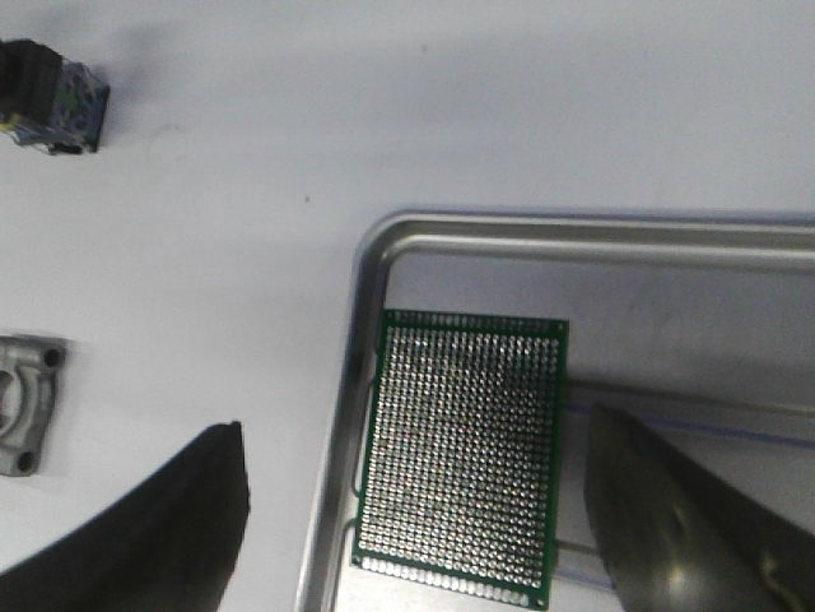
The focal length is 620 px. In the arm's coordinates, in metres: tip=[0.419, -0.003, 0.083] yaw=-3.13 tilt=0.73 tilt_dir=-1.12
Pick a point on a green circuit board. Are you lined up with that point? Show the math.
Green circuit board: at (462, 446)
Spot straight below the gripper: (499, 465)
Offset right in the picture ≈ -0.011 m
Offset up in the picture ≈ 0.006 m
Picture right, in the arm's axes = (cos(yaw), sin(yaw)) = (cos(-3.13), sin(-3.13)) = (-1.000, -0.012)
Picture up, in the arm's axes = (-sin(yaw), cos(yaw)) = (0.012, -1.000)
Move = offset right * picture right + offset up * picture up = -0.011 * (-1.000, -0.012) + 0.006 * (0.012, -1.000) = (0.011, -0.006) m
Target = tip + move = (0.419, -0.003) + (0.011, -0.006) = (0.430, -0.009) m
Distance to move = sqrt(0.011^2 + (-0.006)^2) = 0.013 m
Lined up (within 0.02 m)? 0.013 < 0.02, so yes
